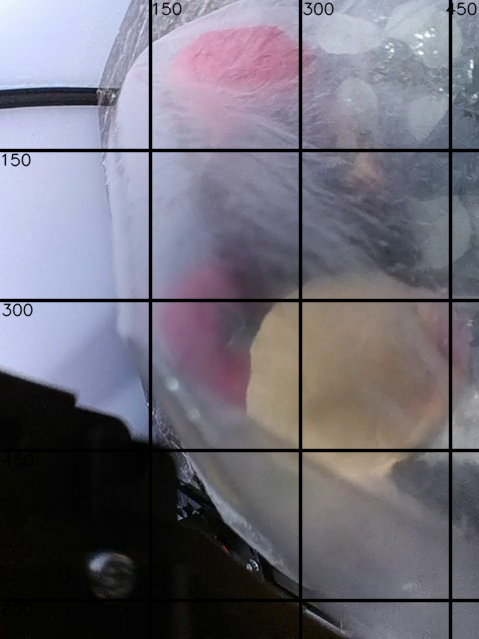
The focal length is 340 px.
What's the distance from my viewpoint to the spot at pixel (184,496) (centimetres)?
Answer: 41 centimeters
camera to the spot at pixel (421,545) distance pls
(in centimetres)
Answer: 13 centimeters
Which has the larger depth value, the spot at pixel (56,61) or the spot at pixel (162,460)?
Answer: the spot at pixel (56,61)
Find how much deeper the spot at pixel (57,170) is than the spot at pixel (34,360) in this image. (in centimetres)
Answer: 7 centimeters
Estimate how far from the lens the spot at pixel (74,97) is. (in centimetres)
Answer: 52 centimeters
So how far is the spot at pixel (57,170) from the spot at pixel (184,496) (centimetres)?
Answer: 58 centimeters
